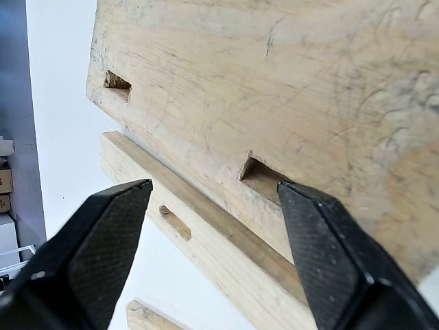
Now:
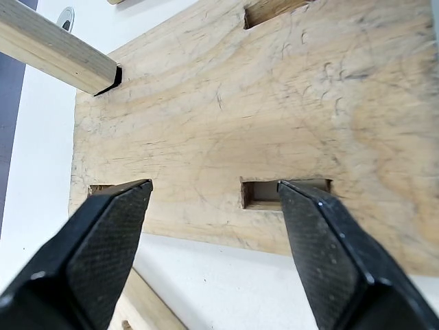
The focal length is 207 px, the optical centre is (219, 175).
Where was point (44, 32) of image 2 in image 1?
out of view
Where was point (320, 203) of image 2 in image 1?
on the gripper
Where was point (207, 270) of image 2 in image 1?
hidden
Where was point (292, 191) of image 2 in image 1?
on the gripper
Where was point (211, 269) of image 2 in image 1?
hidden
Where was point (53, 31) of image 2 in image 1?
out of view
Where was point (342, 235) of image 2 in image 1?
on the gripper
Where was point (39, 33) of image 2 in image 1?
out of view
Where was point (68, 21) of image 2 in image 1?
out of view
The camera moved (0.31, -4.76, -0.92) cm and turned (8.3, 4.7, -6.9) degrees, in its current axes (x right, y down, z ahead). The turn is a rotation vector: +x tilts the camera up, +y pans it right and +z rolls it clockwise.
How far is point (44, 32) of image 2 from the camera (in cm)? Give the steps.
Match in image 1: out of view, so can't triangulate
Estimated depth: about 12.5 cm
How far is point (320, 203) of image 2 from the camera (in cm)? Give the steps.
Match in image 1: it moves with the camera, so can't triangulate
Estimated depth: about 6.5 cm
